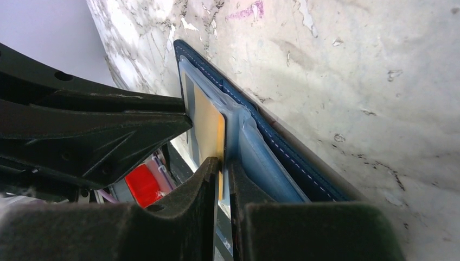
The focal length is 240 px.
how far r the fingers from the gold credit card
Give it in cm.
~2.1 centimeters
